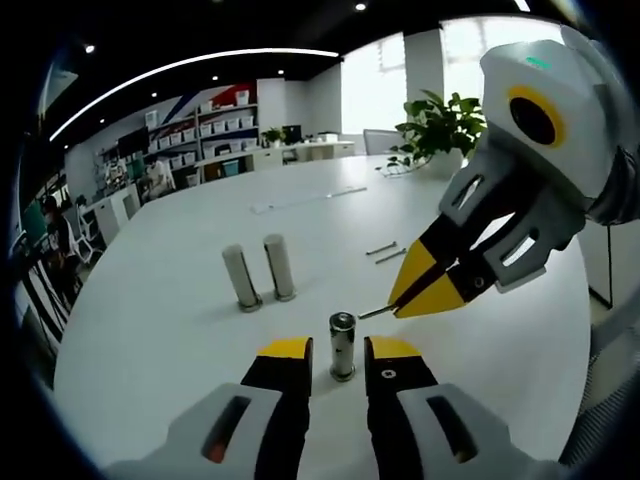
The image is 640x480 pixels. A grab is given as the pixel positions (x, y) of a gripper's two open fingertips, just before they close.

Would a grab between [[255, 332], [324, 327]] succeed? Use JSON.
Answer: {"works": false, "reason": "finger_hits_object"}

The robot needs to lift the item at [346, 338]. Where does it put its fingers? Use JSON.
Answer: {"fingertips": [[302, 352], [380, 349]]}

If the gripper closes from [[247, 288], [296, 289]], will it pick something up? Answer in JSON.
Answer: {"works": false, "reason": "misses"}

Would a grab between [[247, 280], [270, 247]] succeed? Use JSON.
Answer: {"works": false, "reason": "slips"}

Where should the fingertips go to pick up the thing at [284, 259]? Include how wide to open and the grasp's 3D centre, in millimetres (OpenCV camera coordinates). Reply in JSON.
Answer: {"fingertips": [[267, 287], [288, 251]], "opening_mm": 57, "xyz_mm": [-51, 21, 194]}

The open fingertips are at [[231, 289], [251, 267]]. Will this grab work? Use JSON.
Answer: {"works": true}

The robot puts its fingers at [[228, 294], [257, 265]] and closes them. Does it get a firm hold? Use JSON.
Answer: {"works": true}

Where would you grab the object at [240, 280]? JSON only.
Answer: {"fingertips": [[220, 283], [260, 270]]}

